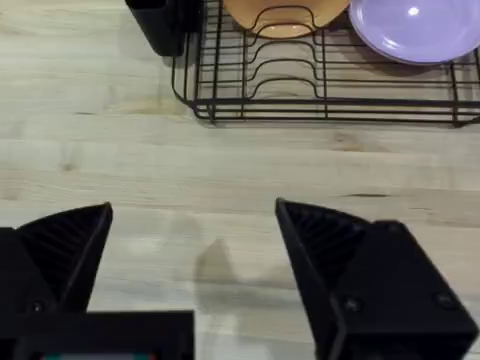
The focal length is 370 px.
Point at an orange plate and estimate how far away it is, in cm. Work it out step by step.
Location: (276, 14)
Edge pixels: (234, 19), (334, 19)
Size in pixels = 334 − 234 = 100 px
True size ≈ 13.6 cm
Distance = focal length × true size / size in pixels = 370 × 13.6 / 100 = 50.3 cm
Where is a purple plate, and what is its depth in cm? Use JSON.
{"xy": [422, 31], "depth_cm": 48.2}
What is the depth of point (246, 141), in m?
0.504
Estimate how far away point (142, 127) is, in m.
0.528
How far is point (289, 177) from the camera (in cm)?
48.4
